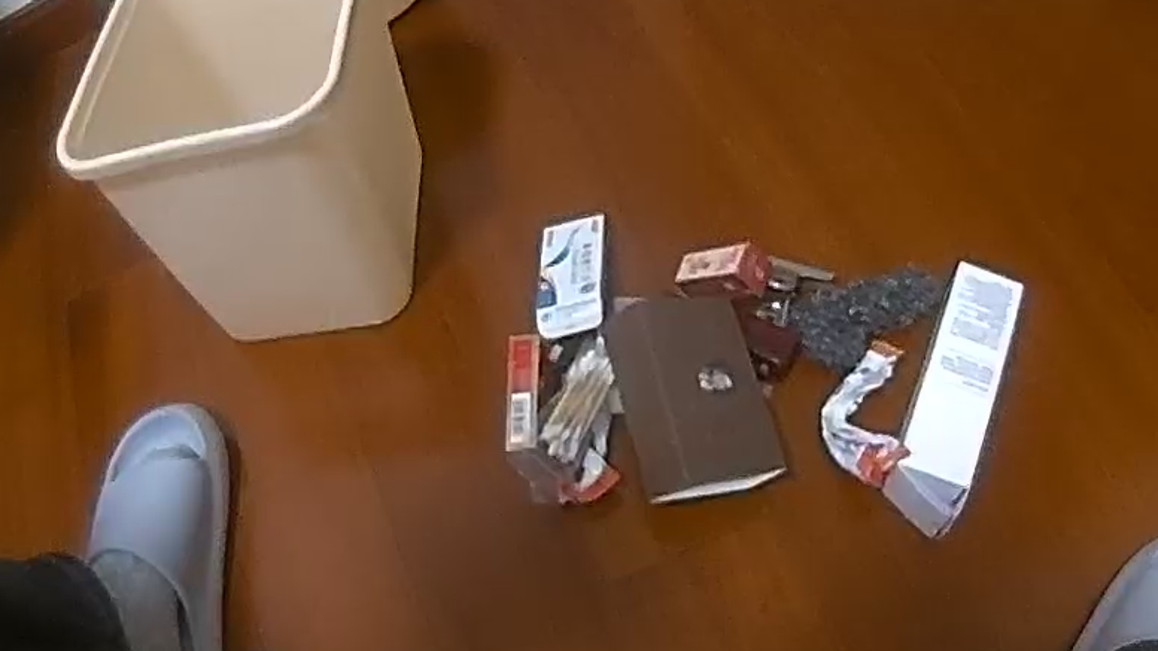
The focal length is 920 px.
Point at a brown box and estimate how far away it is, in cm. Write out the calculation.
Location: (699, 398)
Edges: (671, 294), (719, 498)
Span in pixels = √((719 - 671)² + (498 - 294)²) = 210 px
Actual span ≈ 15.0 cm
Distance = focal length × actual span / span in pixels = 920 × 15.0 / 210 = 65.7 cm
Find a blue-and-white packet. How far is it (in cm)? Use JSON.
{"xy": [573, 276], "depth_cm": 67.7}
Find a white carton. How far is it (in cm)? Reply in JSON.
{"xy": [967, 353], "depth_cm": 64.8}
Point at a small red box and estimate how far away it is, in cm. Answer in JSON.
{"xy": [717, 268], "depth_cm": 69.2}
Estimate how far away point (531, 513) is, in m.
0.637
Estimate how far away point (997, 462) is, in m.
0.664
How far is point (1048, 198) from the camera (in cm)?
78.7
